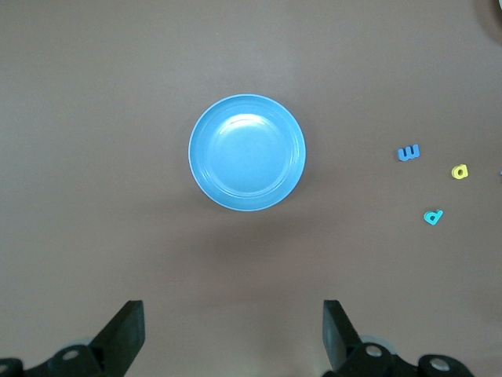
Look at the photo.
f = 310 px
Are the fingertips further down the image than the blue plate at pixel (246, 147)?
Yes.
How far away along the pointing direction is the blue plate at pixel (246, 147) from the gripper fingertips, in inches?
About 14.8 inches.
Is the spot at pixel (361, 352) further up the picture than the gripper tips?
No.
